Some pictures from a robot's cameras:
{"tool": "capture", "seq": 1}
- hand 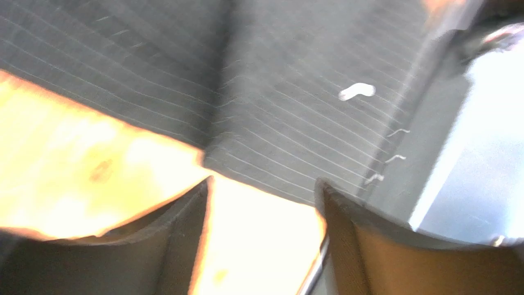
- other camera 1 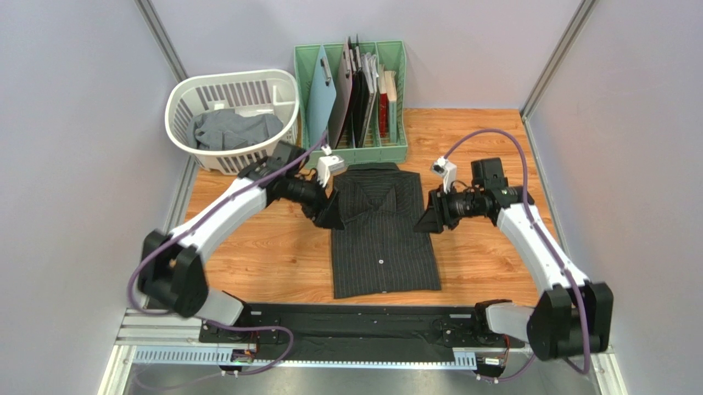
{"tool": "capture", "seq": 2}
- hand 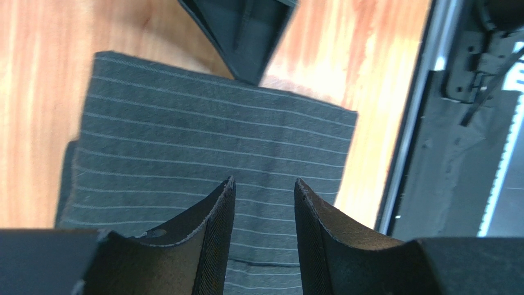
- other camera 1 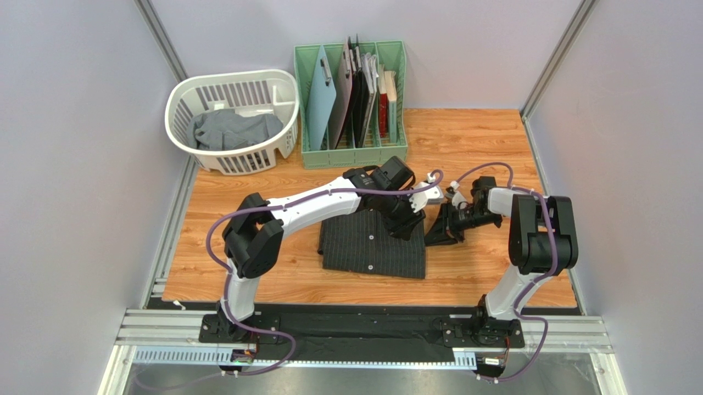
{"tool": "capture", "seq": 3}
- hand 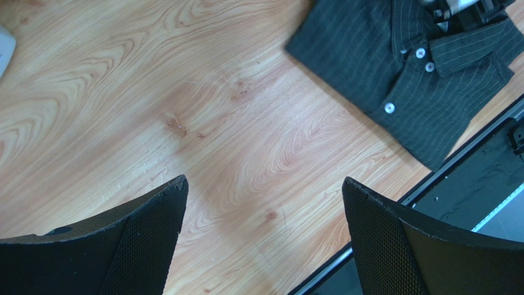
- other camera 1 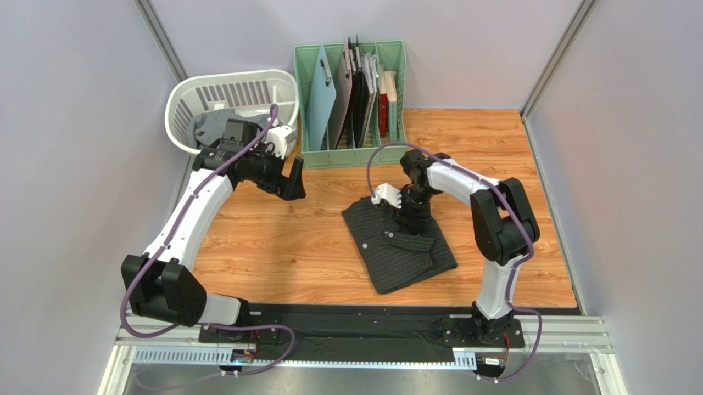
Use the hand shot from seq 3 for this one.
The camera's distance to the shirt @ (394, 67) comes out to 35 centimeters.
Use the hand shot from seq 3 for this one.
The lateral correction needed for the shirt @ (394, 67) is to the right.
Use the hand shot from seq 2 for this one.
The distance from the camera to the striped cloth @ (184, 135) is 21 centimeters.
